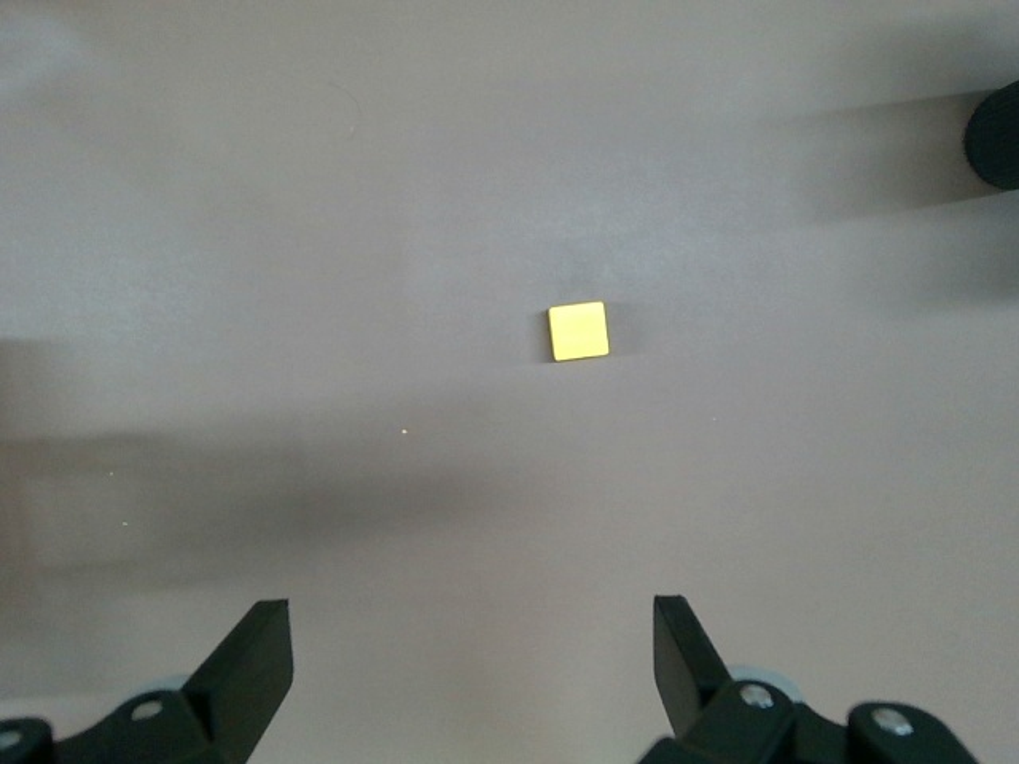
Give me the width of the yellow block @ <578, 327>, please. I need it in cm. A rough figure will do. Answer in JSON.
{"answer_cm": 5}
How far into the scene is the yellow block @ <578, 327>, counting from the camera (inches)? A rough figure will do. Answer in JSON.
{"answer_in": 23}
